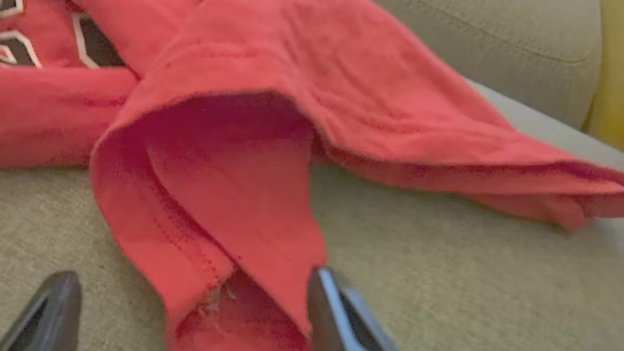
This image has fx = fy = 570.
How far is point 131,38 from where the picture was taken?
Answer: Its depth is about 17.6 cm.
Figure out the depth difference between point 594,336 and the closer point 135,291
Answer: It's 5.5 cm deeper.
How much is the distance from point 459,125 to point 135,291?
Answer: Looks like 12.3 cm.
